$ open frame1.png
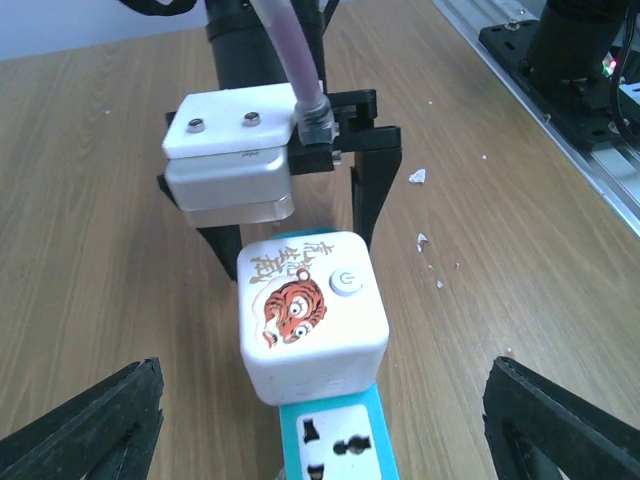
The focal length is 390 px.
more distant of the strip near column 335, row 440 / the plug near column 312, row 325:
The strip
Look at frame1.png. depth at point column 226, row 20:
0.180 m
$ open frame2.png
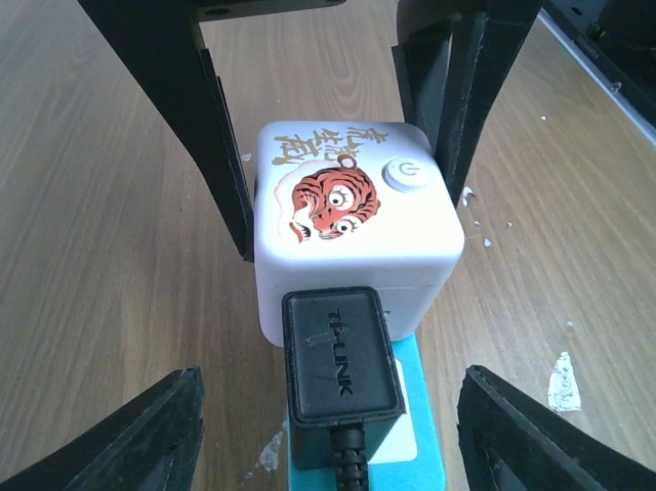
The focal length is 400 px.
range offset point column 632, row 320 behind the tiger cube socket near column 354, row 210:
0.082 m
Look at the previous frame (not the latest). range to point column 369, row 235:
0.220 m
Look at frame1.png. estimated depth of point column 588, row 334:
0.227 m
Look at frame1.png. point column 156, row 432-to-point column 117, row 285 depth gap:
0.179 m
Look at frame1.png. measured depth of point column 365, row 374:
0.165 m
